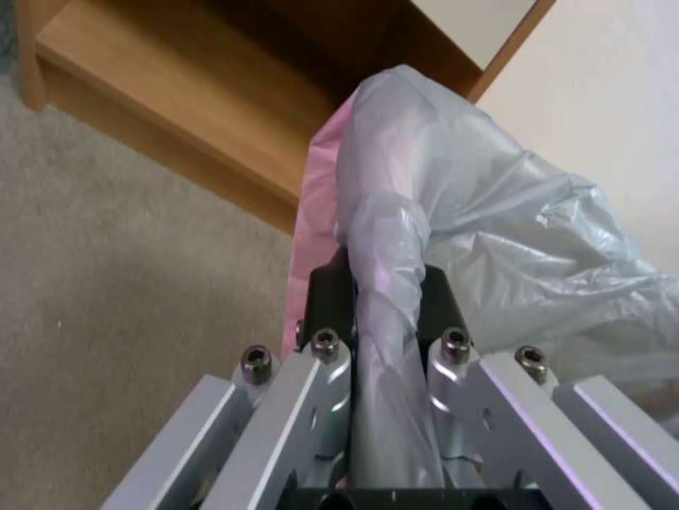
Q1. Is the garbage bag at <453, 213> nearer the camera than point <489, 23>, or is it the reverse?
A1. The garbage bag at <453, 213>

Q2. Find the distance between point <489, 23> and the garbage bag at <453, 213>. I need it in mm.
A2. 222 mm

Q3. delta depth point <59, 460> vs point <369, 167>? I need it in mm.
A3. 163 mm

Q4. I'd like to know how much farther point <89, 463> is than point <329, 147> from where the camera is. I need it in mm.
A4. 138 mm

